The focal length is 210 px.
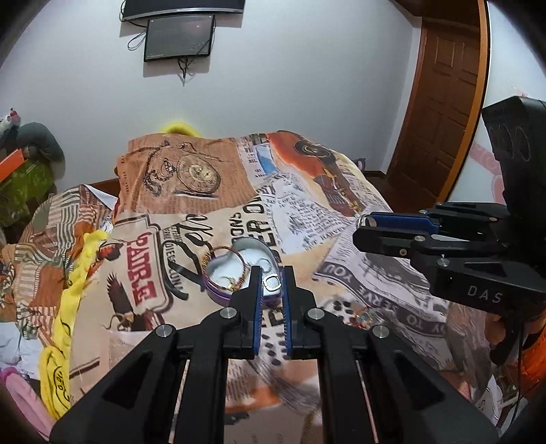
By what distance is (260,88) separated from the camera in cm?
120.1

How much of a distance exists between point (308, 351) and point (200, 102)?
4.608 feet

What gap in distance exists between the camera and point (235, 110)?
124.7cm

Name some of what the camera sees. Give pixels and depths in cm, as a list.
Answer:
- bedspread (307,212): 40.7 cm

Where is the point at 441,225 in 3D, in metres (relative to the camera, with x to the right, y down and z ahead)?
(0.128, 0.004, 0.122)

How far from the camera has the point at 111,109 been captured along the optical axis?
87.2 cm

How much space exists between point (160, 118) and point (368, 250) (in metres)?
1.39

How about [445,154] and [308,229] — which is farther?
[445,154]

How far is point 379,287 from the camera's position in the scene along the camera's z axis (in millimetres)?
254

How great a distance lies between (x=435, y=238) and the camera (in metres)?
0.10

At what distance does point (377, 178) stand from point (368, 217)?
2320mm

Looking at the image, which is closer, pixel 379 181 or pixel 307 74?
pixel 307 74

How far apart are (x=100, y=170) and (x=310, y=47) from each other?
5.584 ft

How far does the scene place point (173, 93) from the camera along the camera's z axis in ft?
3.31

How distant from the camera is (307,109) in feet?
4.65

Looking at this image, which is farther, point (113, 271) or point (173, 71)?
point (173, 71)

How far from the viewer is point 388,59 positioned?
128.3 centimetres

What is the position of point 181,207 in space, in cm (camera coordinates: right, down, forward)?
(-21.7, -2.9, 45.8)
